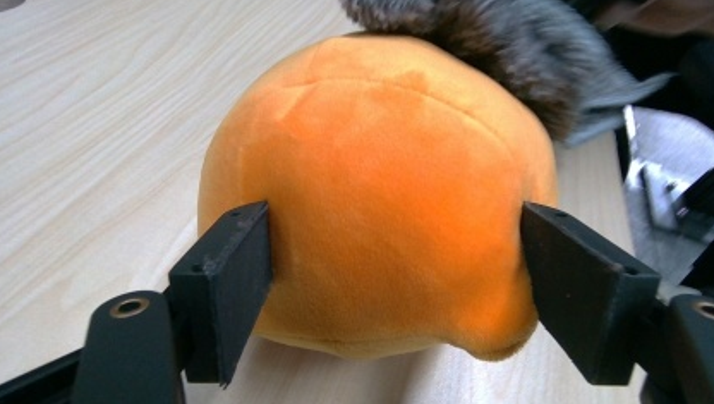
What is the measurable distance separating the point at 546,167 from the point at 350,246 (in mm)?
59

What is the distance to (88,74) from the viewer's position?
0.262 metres

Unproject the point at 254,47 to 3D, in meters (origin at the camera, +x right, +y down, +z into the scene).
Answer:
(-0.084, -0.128, 0.308)

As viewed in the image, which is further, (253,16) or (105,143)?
(253,16)

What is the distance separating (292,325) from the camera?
97 millimetres

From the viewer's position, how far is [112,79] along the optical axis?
10.28 inches

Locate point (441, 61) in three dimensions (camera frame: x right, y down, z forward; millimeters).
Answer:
(25, -42, 110)

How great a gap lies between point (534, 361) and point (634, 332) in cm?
10.9

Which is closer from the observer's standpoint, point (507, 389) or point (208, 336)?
point (208, 336)

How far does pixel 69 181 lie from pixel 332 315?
0.618 feet

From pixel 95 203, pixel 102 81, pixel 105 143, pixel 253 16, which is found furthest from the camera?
pixel 253 16

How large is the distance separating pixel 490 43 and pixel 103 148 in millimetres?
216

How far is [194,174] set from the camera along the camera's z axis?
21.2cm

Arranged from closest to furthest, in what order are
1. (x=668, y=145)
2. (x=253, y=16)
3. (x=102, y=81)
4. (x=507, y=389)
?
(x=507, y=389), (x=102, y=81), (x=253, y=16), (x=668, y=145)

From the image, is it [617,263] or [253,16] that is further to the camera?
[253,16]

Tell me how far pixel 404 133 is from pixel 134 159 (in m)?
0.191

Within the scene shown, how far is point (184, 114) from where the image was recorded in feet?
0.802

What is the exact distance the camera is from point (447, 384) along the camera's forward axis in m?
0.152

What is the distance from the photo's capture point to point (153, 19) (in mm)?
322

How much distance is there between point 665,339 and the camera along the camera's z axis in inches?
2.35

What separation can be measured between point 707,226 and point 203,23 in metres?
1.552

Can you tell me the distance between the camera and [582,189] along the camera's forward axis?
0.236 m

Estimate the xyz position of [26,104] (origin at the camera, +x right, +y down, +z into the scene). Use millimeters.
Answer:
(-210, -62, 237)
